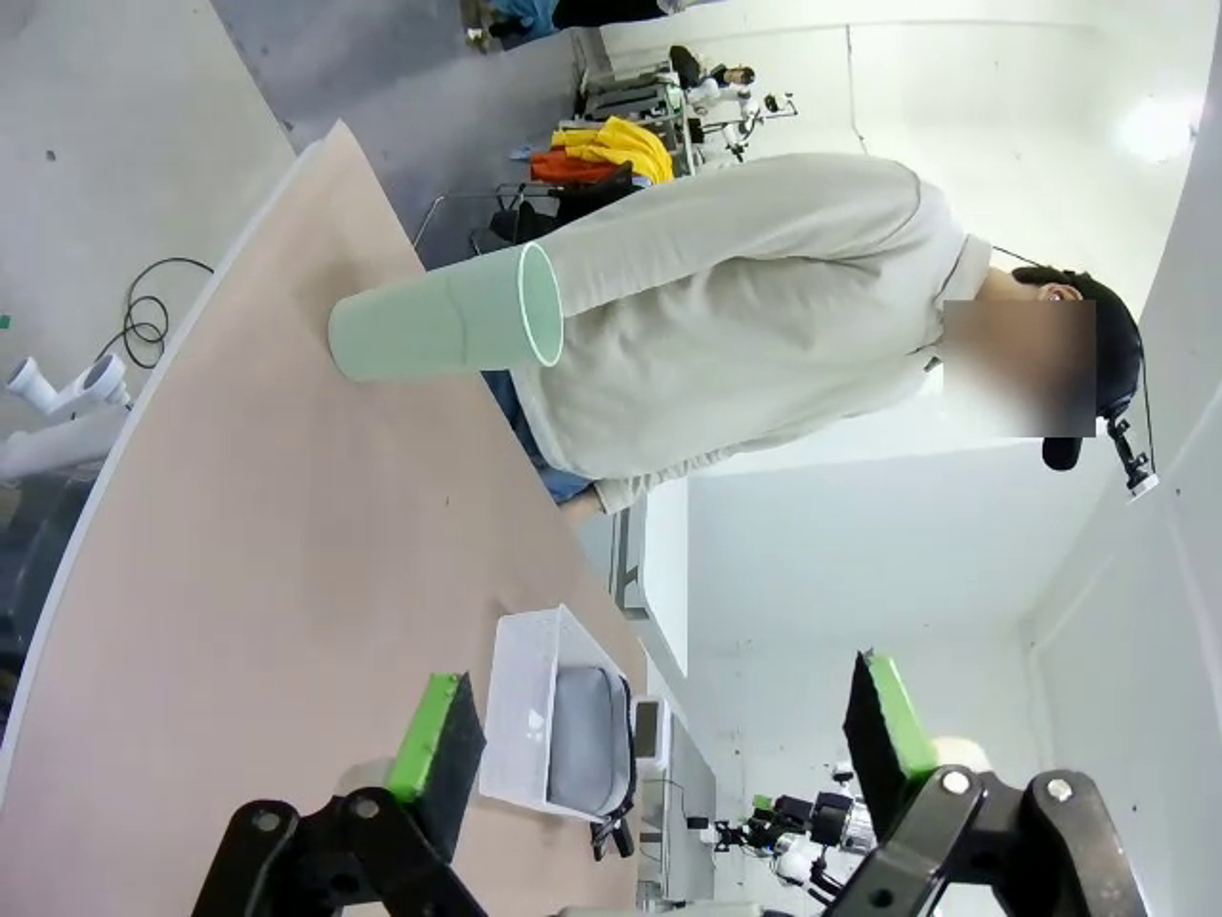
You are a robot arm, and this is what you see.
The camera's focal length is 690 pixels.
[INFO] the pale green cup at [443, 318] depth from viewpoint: 44.2 centimetres.
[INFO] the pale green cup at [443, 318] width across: 7.0 centimetres.
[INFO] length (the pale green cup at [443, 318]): 17.4 centimetres.
